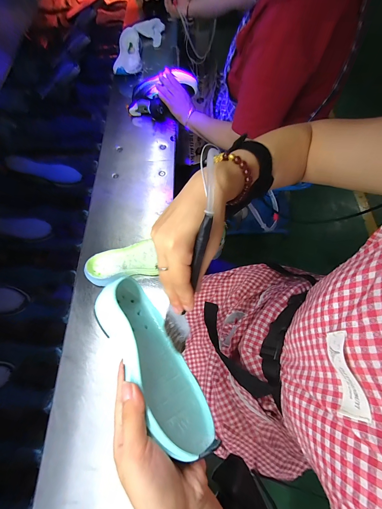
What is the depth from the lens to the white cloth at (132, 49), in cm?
92.4
